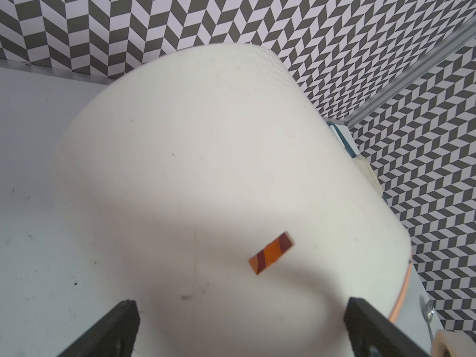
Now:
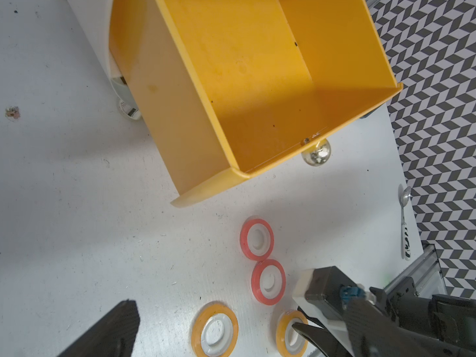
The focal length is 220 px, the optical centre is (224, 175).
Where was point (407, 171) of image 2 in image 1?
[426, 273]
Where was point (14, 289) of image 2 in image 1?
out of view
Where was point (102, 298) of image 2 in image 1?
out of view
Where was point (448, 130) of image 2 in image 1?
[456, 235]
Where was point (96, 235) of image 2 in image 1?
out of view
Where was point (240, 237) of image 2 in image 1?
out of view
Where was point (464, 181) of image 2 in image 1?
out of view
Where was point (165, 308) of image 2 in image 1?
out of view
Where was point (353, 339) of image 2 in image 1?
on the gripper
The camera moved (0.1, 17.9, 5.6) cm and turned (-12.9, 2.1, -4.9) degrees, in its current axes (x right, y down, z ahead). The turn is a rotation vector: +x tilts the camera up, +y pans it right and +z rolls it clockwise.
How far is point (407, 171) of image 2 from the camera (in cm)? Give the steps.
In image 1: (426, 273)
Lens distortion: small, but non-square pixels can throw off triangulation
Estimated depth ≈ 67.1 cm
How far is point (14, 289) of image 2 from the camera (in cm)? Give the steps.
In image 1: out of view, so can't triangulate
Estimated depth ≈ 17.2 cm
